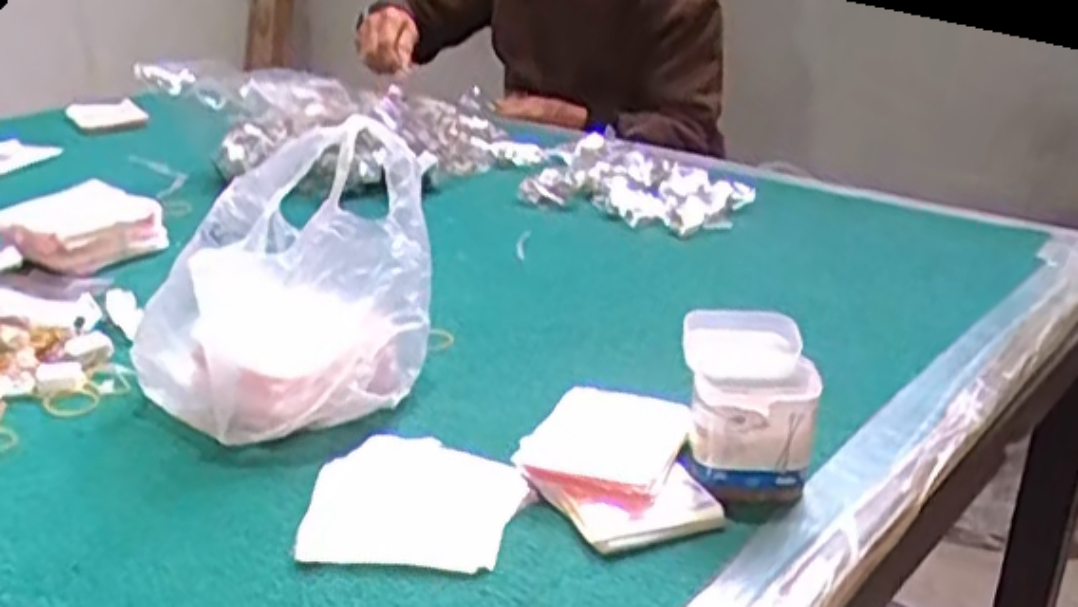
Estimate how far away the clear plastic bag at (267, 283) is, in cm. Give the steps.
Endpoints: (284, 144), (284, 437)
Physical span ≈ 17.7 cm
Span in the image = 437 - 144 = 293 px
Focal length ≈ 1070 px
Distance from the camera = focal length * physical span / span in the image = 1070 * 17.7 / 293 = 64.6 cm
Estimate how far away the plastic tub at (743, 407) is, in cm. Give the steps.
Endpoints: (751, 310), (751, 504)
Physical span ≈ 11.0 cm
Span in the image = 504 - 310 = 194 px
Distance from the camera = focal length * physical span / span in the image = 1070 * 11.0 / 194 = 60.7 cm
